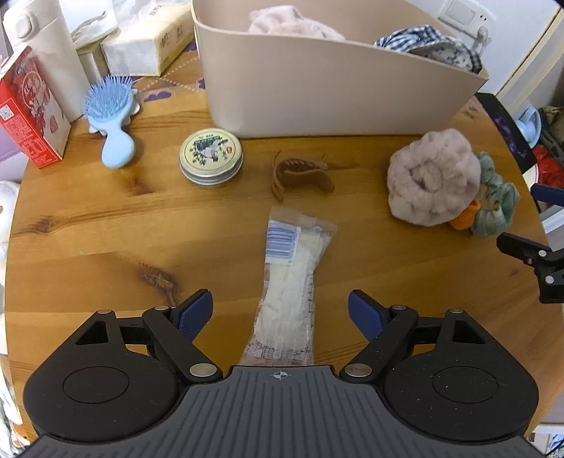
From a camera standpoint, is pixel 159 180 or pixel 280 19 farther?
pixel 159 180

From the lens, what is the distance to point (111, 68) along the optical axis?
0.783ft

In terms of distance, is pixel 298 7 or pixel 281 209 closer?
pixel 281 209

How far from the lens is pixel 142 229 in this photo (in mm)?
194

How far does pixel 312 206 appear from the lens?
0.220 metres

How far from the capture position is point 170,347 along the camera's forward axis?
69 mm

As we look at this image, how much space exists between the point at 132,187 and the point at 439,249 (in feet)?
0.962

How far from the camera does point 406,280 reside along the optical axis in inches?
8.15

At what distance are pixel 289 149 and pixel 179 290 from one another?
15.6cm

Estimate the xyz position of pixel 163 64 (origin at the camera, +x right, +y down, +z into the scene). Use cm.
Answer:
(-14.2, -20.3, 25.0)

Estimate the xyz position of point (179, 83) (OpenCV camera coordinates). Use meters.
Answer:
(-0.119, -0.174, 0.259)

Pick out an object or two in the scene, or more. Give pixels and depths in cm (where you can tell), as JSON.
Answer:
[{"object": "tissue pack", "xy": [148, 49], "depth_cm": 21.7}, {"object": "clear plastic packet", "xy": [293, 282]}, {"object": "beige bin", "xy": [328, 95], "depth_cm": 18.1}, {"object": "round tin", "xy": [210, 156], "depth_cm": 20.2}, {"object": "wooden table", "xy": [88, 229], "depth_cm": 18.6}, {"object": "white bottle", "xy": [49, 53]}]

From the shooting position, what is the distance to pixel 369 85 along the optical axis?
172 millimetres

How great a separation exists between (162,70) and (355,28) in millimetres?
272

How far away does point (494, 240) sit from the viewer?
0.241 m

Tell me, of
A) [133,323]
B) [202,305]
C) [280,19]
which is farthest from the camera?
[280,19]

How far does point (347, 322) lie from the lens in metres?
0.188

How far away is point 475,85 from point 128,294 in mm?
363
